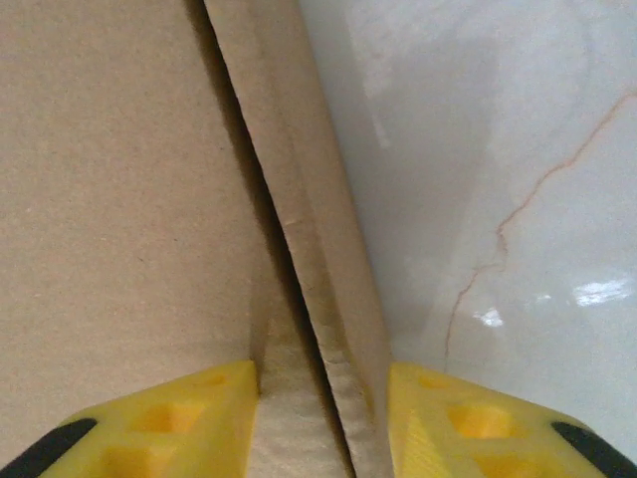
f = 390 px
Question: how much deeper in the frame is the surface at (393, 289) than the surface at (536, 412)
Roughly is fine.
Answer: 3 in more distance.

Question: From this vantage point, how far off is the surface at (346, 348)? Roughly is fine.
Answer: Approximately 4 in.

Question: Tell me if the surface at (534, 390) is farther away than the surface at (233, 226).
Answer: Yes

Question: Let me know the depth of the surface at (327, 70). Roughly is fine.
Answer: Estimated at 5 in.

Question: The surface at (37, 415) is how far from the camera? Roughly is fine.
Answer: The camera is 5 in from the surface at (37, 415).

